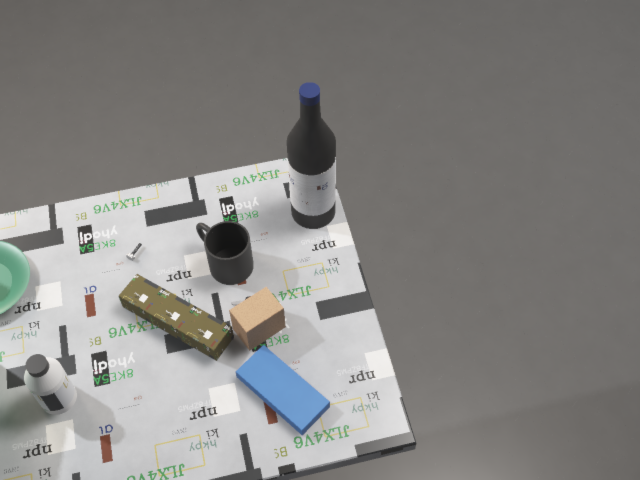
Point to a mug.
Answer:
(227,246)

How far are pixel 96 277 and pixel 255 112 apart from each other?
142.2 centimetres

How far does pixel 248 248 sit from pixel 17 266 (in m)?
0.39

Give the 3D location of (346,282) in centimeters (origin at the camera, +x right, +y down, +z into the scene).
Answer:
(4.3, 6.9, 142.5)

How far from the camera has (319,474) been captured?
2135 mm

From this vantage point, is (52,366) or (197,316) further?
(197,316)

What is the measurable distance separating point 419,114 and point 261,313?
157.3cm

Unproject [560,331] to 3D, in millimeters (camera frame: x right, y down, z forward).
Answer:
(642, 244, 2338)

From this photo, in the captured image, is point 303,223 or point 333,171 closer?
point 333,171

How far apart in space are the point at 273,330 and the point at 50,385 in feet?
1.11

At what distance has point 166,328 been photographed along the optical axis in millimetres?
1364

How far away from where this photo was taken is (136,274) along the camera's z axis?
4.571ft

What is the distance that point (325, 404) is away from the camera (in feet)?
4.22

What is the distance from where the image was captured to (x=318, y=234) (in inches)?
58.12

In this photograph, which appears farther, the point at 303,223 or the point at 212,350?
the point at 303,223

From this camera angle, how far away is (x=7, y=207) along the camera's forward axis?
258.1 cm

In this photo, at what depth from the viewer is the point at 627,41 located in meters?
2.92

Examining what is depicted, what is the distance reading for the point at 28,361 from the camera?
1223mm
